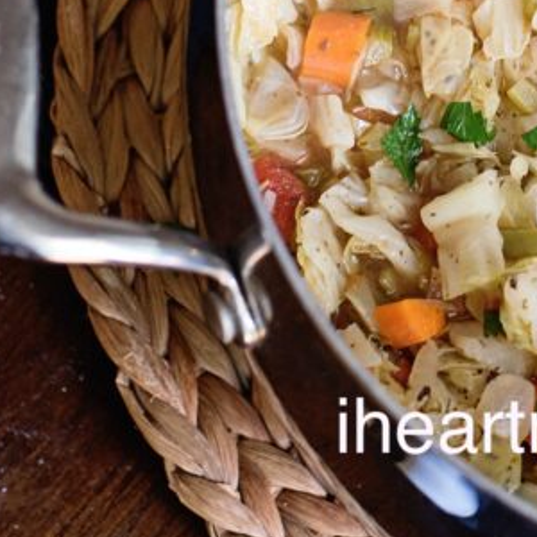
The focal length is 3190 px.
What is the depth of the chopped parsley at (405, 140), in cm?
94.5
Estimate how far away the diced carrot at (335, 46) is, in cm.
95.1
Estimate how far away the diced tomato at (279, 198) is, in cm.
93.3
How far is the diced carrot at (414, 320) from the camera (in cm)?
92.6
